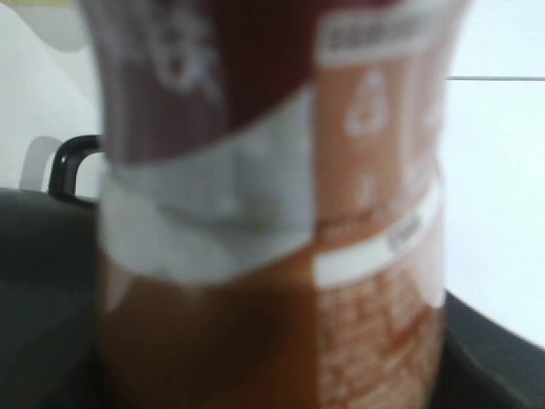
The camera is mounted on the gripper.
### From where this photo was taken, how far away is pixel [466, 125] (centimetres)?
38.9 cm

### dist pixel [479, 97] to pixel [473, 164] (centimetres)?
6.4 cm

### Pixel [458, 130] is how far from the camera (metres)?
0.388 m

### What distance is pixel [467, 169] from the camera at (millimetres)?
381 mm

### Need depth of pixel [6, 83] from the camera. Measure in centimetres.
18.5 cm

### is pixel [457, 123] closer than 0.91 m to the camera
yes

